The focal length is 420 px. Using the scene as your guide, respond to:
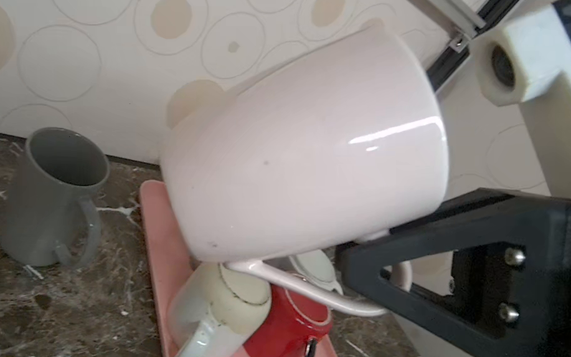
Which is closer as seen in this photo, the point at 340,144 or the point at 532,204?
the point at 340,144

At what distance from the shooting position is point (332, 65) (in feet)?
0.52

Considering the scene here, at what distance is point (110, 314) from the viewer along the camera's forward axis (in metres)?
0.42

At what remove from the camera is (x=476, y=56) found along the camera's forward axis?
21.2 cm

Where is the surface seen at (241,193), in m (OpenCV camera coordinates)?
(-0.017, 0.005, 0.155)

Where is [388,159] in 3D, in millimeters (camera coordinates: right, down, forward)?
(34, -6, 156)

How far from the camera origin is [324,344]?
60.8cm

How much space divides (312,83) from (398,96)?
0.03 m

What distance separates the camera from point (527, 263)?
6.99 inches

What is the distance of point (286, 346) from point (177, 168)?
37.8cm

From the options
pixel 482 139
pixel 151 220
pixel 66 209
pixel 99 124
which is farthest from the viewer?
pixel 482 139

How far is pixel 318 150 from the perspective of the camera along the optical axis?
0.498 ft

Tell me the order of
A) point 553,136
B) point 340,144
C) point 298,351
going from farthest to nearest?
point 298,351 → point 553,136 → point 340,144

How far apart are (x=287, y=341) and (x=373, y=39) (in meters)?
0.39

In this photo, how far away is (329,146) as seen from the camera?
0.498 feet

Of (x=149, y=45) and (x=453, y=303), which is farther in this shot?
(x=149, y=45)

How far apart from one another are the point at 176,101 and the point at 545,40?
21.12 inches

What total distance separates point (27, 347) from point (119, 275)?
0.432 feet

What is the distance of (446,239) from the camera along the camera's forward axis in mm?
181

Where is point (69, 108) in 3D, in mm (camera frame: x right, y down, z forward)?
(-307, -94, 549)

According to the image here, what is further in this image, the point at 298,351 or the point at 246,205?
the point at 298,351

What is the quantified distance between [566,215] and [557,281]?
0.92 inches

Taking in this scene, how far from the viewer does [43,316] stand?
365 mm
